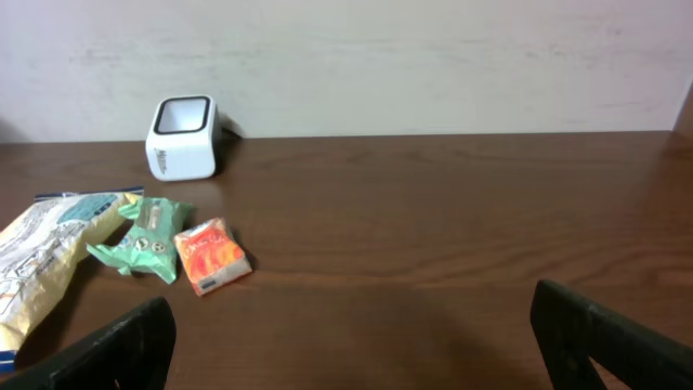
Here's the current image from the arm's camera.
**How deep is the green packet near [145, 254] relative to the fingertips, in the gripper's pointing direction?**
~7.8 in.

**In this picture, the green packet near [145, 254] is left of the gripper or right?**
Left.

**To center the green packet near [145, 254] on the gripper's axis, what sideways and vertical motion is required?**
7.3 in left, then 4.5 in down.

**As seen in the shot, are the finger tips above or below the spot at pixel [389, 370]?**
Above.

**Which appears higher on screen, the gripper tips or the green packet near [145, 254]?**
The green packet near [145, 254].

